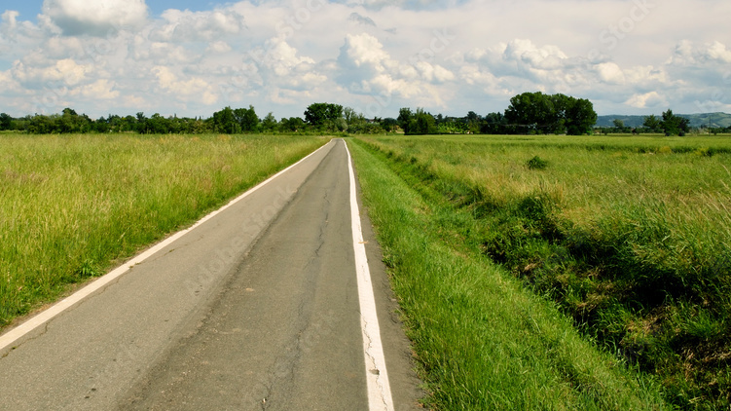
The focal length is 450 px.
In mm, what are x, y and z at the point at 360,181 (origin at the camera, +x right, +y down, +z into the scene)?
(-243, -980, 18357)

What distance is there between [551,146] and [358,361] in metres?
43.4

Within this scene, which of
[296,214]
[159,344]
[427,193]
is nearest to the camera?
[159,344]

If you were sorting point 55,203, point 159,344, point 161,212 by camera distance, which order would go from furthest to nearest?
point 161,212, point 55,203, point 159,344

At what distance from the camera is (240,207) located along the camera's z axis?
37.8ft

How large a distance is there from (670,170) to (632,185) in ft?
22.1

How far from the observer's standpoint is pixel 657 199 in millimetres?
7786

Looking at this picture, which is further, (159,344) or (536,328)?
(536,328)

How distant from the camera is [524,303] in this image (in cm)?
578

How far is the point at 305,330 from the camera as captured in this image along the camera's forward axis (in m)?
4.61

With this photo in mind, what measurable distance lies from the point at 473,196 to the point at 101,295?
9862mm

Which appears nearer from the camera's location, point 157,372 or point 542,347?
point 157,372

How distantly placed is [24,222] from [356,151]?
131 ft

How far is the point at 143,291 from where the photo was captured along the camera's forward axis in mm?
5360

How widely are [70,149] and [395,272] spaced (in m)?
15.1

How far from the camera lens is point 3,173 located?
9.16 meters

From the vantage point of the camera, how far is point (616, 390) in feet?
12.8

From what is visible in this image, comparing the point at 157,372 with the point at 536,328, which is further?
the point at 536,328

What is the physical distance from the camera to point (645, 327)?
507 cm

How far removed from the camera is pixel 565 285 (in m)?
6.66

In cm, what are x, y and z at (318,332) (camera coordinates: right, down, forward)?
(-48, 128, 459)

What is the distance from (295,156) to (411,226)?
24291mm

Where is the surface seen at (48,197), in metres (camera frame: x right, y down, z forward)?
(-5.58, -0.14, 7.51)
